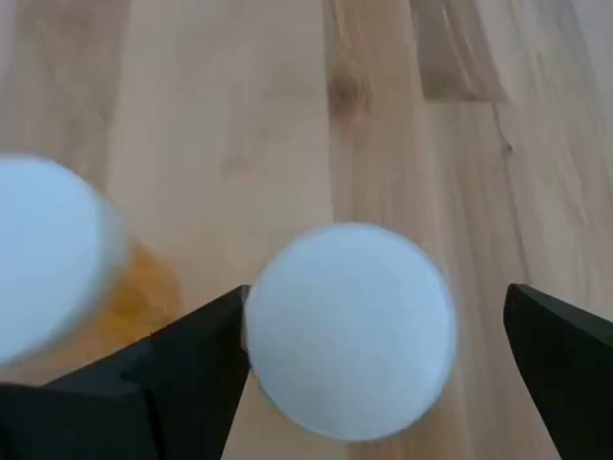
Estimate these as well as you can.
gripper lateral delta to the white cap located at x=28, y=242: left: 7.7 cm
